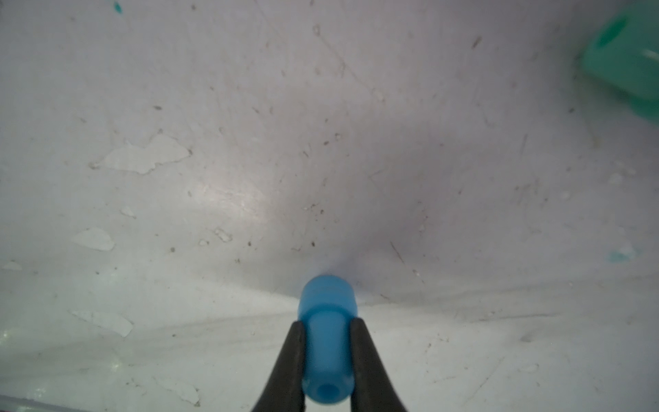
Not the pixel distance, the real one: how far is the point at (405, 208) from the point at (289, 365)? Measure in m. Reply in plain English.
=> Around 0.066m, point to point.
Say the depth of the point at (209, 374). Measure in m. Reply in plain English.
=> It's about 0.131m away.
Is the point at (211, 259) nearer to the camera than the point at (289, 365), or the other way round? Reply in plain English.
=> The point at (289, 365) is closer to the camera.
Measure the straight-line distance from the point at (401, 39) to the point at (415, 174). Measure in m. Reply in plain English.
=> Estimated: 0.043m.
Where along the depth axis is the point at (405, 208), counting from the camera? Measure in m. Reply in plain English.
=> 0.094m from the camera.
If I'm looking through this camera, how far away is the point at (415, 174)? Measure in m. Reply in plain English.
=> 0.089m from the camera.
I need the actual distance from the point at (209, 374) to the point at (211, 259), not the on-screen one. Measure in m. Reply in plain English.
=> roughly 0.075m
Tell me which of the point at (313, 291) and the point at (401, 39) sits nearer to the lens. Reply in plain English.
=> It looks like the point at (401, 39) is nearer.
